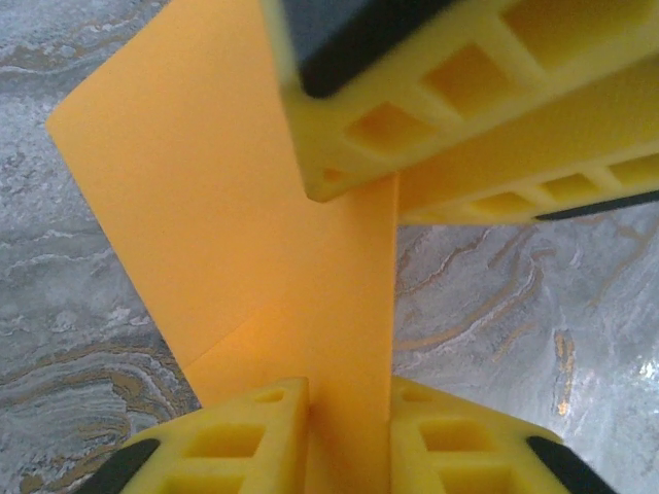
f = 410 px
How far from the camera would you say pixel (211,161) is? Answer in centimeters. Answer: Around 11.5 centimeters.
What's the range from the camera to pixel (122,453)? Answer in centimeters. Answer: Around 6.0 centimeters.
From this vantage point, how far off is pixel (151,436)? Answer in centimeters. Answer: Around 6.4 centimeters.
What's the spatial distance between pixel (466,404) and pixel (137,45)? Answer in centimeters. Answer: Around 14.1 centimeters.
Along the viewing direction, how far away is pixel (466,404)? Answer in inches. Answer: Around 2.9 inches.
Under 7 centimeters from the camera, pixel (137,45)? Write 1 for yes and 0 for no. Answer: 0
